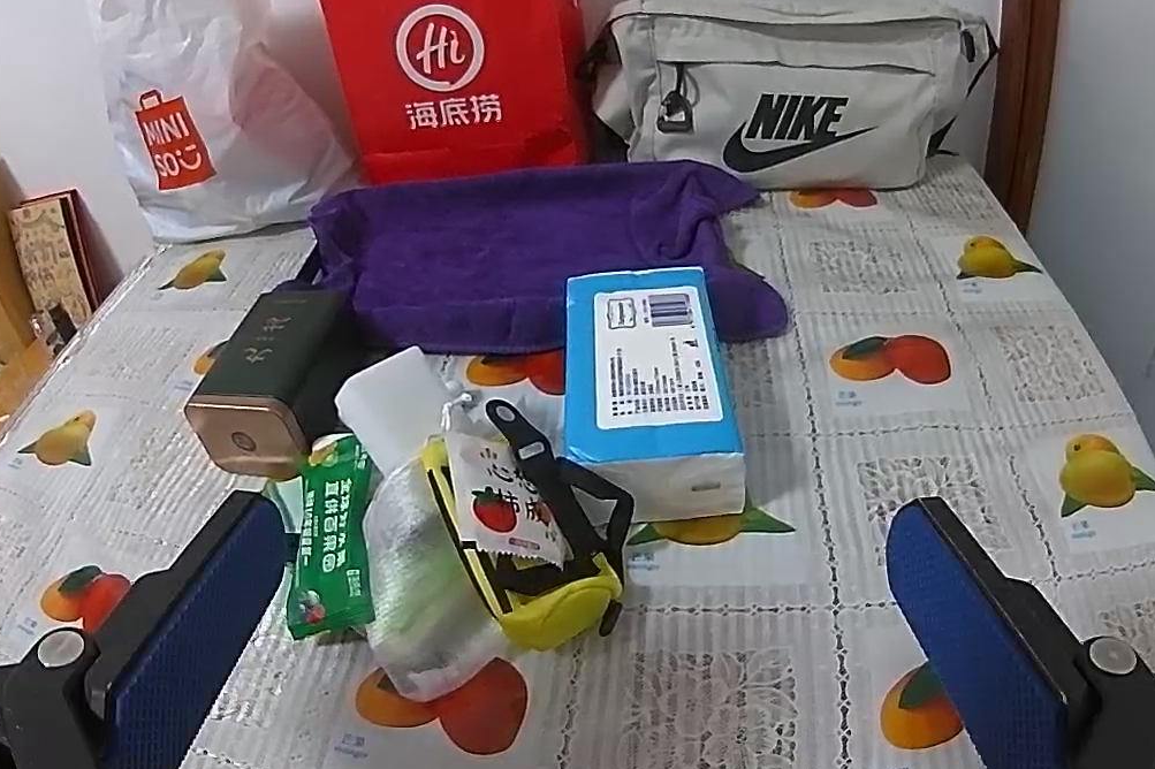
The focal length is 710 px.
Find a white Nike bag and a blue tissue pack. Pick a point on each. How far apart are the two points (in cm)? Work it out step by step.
White Nike bag: at (774, 85), depth ≈ 59.5 cm
Blue tissue pack: at (652, 424), depth ≈ 35.1 cm
Offset across the image ≈ 28.3 cm
Depth offset = 59.5 − 35.1 = 24.4 cm
Distance = √(offset across the image² + depth offset²) = √(28.3² + 24.4²) = 37.4 cm
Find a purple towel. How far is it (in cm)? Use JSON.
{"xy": [460, 263], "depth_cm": 59.3}
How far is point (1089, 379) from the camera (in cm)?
40.3
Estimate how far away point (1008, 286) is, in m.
0.496
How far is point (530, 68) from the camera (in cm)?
62.3
